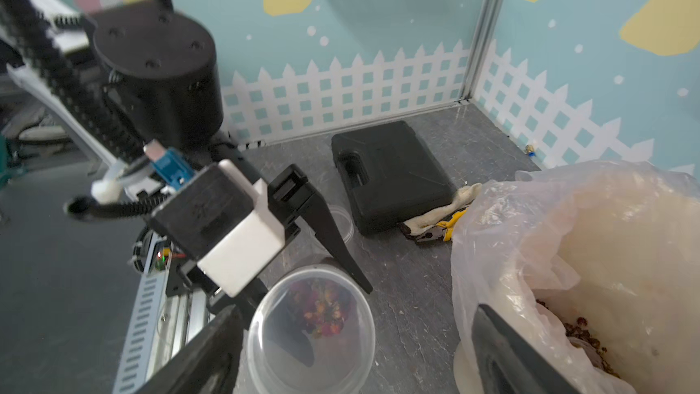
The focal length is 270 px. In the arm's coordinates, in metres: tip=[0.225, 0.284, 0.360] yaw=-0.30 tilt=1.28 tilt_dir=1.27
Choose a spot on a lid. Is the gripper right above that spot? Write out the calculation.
Lid: pixel (309, 341)
Spot straight below the gripper: (359, 356)
Gap right in the image ≈ -0.021 m
Gap up in the image ≈ 0.004 m
Image right, in the arm's axes = (cos(yaw), sin(yaw)) = (cos(-0.30), sin(-0.30)) = (0.955, -0.296)
Image up, in the arm's axes = (-sin(yaw), cos(yaw)) = (0.296, 0.955)
Move = gap right * image right + gap up * image up = -0.021 * (0.955, -0.296) + 0.004 * (0.296, 0.955) = (-0.019, 0.010) m
New position = tip + move = (0.225, 0.284) + (-0.019, 0.010) = (0.206, 0.294) m
Distance to move = sqrt((-0.019)^2 + 0.010^2) = 0.021 m
Lined up (within 0.02 m)? 0.021 >= 0.02, so no
